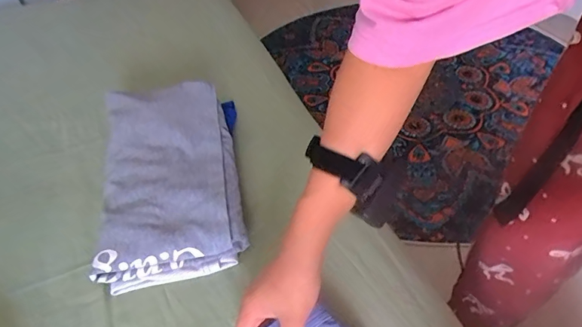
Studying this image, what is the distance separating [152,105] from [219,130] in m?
0.10

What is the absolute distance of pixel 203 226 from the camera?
0.46 metres

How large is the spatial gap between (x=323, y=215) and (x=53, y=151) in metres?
0.49

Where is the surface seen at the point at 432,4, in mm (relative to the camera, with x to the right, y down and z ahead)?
(97, -109, 290)

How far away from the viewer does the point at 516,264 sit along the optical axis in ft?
2.02

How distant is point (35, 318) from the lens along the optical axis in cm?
44.5

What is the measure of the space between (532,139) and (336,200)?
0.29 metres

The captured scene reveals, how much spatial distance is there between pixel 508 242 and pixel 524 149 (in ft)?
0.47

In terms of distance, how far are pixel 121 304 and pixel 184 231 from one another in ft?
0.36

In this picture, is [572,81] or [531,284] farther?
[531,284]

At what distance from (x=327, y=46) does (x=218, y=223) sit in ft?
4.19

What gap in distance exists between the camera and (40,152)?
653 mm

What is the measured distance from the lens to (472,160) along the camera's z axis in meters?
1.20

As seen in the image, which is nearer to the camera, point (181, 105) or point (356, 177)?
point (356, 177)

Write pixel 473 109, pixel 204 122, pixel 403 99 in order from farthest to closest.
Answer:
pixel 473 109 > pixel 204 122 > pixel 403 99

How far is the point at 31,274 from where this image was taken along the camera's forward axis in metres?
0.49

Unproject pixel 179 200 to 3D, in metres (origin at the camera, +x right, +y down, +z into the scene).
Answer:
(-0.128, 0.042, 0.482)

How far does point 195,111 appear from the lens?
57.9 centimetres

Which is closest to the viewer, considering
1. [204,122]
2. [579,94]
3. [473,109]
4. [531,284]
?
[579,94]

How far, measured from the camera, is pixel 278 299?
1.206ft

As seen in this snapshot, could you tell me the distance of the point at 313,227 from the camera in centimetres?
37.0

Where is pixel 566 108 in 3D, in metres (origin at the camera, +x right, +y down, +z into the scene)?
(0.294, -0.058, 0.449)

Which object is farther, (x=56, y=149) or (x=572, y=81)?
(x=56, y=149)
